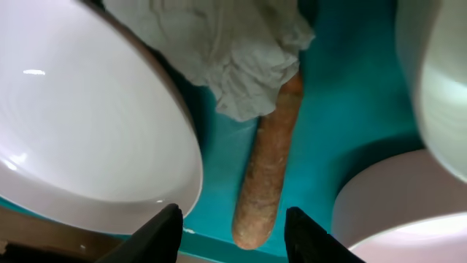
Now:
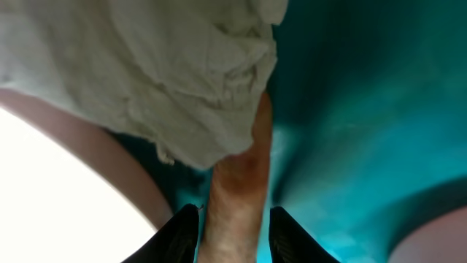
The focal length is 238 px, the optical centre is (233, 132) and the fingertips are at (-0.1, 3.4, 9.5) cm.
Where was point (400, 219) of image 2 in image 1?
[349, 166]
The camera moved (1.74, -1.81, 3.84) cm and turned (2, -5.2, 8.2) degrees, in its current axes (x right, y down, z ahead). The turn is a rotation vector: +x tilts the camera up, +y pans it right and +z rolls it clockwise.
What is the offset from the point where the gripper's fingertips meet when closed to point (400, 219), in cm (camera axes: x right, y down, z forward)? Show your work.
Match in image 1: (349, 166)
Lens distortion: small
Corrected for the turn = (349, 166) rotated by (-2, 5.2, -8.2) degrees = (382, 157)
Disparity in y = 157 - 219 = -62 px
Pixels from centre = 157 - 132 = 25 px
Depth = (focal length · move down - pixels from centre · move ahead) / disparity = (238 · (-1.81) - 25 · 3.84) / (-62) = (-430.78 - 96) / (-62) = -526.78 / (-62) = 8.5 cm
Right of the camera ≈ 6.1 cm
Down from the camera ≈ 3.2 cm
From the fingertips = (right, down, depth) - fingertips = (6.1, 3.2, 8.5) - (-0.1, 3.4, 9.5) = (6.2, -0.2, -1.0) cm
Would the fingertips close on that exact spot? no
